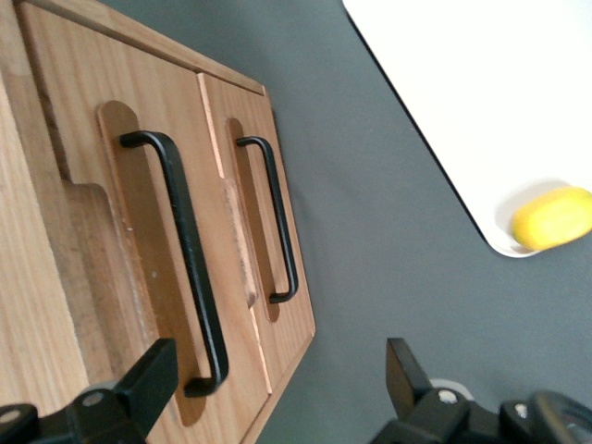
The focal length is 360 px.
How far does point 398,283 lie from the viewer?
46.1 centimetres

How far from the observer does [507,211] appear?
402 mm

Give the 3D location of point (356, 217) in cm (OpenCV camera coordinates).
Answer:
(7.3, -0.6, 46.2)

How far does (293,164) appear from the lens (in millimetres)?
475

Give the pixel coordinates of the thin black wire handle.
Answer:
[193, 260]

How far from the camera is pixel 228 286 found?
0.307 metres

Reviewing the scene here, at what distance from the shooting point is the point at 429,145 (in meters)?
0.418

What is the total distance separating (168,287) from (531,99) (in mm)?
401

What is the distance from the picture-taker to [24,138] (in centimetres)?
16.1

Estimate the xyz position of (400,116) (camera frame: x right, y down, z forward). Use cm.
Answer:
(11.8, -12.6, 42.2)

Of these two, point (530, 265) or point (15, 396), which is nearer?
point (15, 396)

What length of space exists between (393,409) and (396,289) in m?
0.179

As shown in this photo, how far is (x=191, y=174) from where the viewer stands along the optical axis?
279mm

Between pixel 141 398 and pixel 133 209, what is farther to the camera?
pixel 133 209

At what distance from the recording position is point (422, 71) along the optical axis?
401mm

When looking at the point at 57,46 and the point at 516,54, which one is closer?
the point at 57,46

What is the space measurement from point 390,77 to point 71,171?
350 millimetres

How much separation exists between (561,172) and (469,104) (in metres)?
0.122
